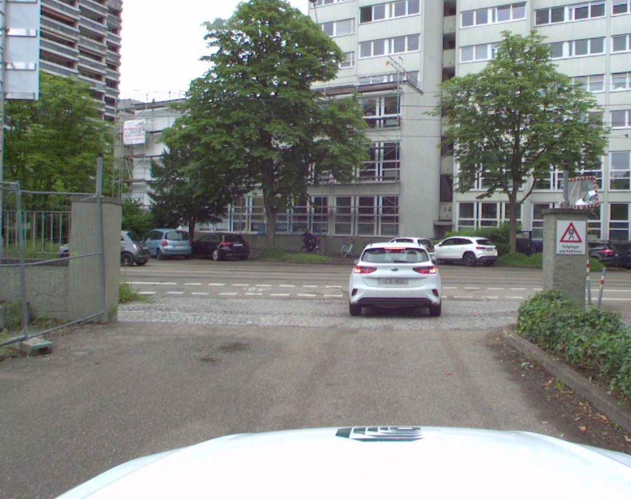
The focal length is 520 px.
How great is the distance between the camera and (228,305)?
38.7 feet

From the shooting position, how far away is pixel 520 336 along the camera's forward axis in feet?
21.9

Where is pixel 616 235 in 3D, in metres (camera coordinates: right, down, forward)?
(22.03, -1.03, 35.66)

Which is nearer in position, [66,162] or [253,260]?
[253,260]

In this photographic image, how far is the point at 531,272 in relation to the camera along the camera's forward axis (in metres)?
22.8

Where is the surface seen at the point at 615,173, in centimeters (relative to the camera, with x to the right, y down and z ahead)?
(2216, -552, 3591)

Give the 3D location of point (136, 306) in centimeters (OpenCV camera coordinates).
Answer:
(-371, 117, 1157)

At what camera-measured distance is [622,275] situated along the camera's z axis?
20842 mm

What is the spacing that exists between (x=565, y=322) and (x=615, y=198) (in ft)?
117

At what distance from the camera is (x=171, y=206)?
32.7 meters

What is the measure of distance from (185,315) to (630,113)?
3735 cm

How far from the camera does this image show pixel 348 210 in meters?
40.0

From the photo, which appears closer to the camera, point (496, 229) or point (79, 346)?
point (79, 346)

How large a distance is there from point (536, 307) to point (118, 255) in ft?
21.4

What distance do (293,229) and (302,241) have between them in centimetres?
275

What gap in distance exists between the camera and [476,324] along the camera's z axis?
8.92 meters

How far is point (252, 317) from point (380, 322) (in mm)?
2337

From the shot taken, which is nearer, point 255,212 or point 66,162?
point 66,162

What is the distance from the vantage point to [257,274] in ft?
63.6

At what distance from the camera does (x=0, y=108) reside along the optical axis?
26.9 ft

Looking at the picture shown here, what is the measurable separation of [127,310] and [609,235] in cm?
3571

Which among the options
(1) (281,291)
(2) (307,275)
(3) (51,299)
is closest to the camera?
(3) (51,299)

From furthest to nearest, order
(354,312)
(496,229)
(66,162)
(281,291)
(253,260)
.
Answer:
(496,229), (66,162), (253,260), (281,291), (354,312)
